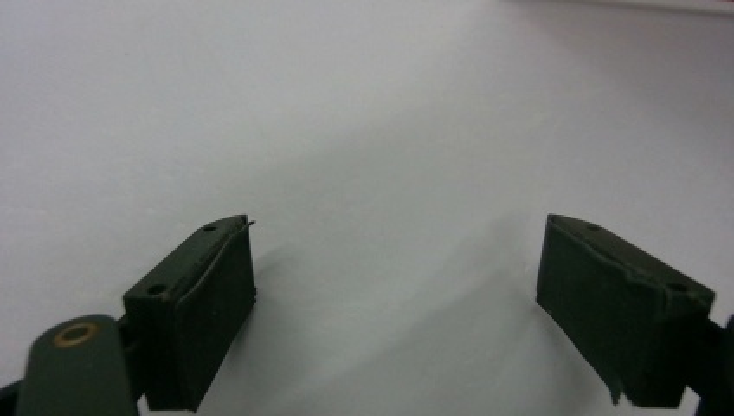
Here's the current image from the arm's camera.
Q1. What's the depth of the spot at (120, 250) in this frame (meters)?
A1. It's about 0.105 meters away.

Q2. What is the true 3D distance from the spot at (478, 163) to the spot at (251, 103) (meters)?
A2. Somewhere around 0.084 meters.

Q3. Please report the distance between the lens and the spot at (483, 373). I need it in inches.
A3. Depth: 3.8 inches.

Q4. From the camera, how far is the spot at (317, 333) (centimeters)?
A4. Somewhere near 9.8 centimeters.

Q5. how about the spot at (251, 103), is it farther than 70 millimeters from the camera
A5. yep

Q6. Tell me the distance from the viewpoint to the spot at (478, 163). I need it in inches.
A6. Around 5.1 inches.

